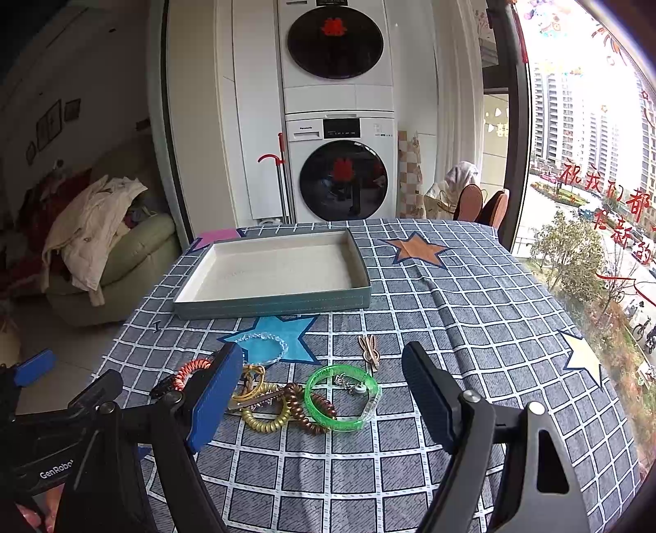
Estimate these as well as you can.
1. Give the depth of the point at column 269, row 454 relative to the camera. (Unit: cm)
Roughly 18.5 centimeters.
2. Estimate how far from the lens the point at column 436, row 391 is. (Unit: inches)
Roughly 3.0 inches.
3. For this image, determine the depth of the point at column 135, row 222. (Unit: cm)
Roughly 98.8 centimeters.
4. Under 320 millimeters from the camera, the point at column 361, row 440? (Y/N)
Y.
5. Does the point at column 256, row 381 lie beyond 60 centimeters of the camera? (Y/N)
N.
